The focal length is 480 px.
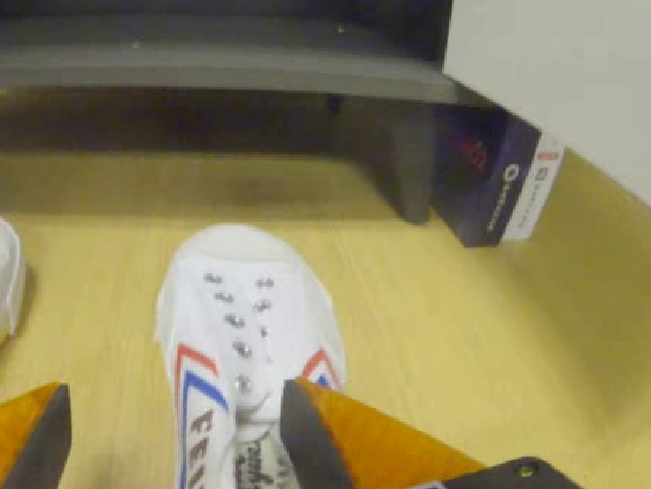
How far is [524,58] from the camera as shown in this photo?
0.690 ft

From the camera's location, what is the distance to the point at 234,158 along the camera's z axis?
1.270ft

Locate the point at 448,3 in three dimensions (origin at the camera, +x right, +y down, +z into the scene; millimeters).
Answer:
(96, -172, 264)

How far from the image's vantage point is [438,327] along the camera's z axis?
0.261m

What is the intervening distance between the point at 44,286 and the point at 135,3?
0.361 metres

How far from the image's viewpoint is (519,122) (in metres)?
0.267

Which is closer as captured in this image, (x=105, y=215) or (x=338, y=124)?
(x=105, y=215)

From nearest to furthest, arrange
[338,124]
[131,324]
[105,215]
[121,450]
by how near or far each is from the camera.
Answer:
[121,450] → [131,324] → [105,215] → [338,124]

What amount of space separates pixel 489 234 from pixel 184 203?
0.738 feet

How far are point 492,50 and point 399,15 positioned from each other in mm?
149

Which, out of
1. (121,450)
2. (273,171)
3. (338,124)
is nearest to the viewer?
(121,450)

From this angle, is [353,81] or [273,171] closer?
[353,81]

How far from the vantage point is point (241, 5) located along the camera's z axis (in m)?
0.430

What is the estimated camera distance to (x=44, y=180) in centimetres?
31.2

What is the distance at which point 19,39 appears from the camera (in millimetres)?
240

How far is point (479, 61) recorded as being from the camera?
0.246 metres

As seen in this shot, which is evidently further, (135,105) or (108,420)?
(135,105)

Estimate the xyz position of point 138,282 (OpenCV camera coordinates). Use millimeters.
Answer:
(-106, 26, 250)

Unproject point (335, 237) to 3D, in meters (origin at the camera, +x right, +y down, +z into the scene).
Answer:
(0.007, -0.005, 0.318)

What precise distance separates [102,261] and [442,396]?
0.215 m

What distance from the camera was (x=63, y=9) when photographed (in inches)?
14.47

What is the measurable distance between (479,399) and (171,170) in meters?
0.295

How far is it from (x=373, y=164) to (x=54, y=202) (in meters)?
0.275
